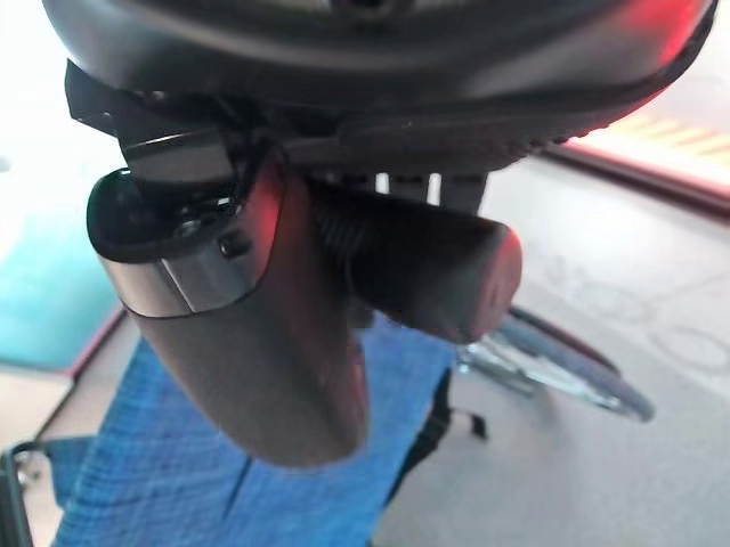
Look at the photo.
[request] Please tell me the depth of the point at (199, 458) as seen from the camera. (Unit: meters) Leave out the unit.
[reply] 0.164
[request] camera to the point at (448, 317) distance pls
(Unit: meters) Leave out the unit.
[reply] 0.083
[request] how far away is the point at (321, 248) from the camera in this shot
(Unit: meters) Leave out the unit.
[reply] 0.079
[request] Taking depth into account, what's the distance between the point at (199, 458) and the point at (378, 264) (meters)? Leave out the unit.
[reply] 0.144
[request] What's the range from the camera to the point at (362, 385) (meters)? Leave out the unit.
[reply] 0.094
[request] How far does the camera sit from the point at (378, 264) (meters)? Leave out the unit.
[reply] 0.085
